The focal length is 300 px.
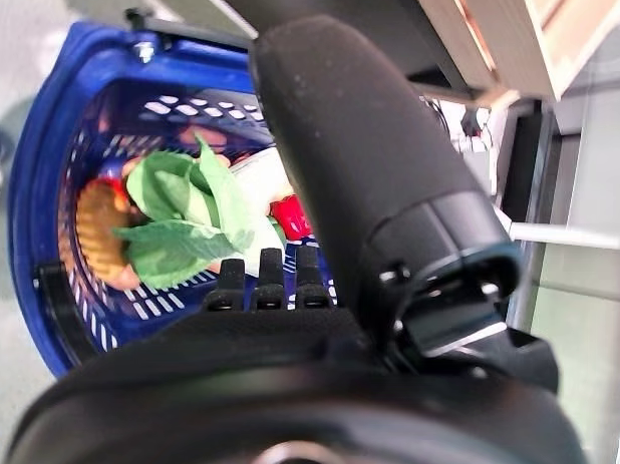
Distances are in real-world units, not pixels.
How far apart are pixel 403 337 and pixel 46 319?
0.224 m

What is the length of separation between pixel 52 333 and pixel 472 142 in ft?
4.434

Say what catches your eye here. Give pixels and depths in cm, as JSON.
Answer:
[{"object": "leafy green cabbage", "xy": [183, 215], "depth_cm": 29.1}]

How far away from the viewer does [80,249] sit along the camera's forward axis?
0.332 metres

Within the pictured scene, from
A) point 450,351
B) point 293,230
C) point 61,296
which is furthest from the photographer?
point 293,230

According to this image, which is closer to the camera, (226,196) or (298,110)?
(298,110)

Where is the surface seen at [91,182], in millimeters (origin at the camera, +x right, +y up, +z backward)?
(-264, 59, -363)

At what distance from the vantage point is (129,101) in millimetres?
253

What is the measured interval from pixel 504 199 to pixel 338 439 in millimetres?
1737

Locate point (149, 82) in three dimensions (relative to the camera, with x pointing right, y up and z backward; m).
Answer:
(-0.120, 0.112, -0.225)

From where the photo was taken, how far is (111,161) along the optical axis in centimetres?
39.2

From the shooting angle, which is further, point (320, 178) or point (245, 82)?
point (245, 82)

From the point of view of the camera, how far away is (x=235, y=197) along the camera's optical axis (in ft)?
0.971

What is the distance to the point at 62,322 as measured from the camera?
19.2 centimetres

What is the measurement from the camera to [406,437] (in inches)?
1.70

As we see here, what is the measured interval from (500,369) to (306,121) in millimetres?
62

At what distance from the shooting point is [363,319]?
2.48 inches

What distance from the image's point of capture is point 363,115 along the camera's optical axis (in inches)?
2.50
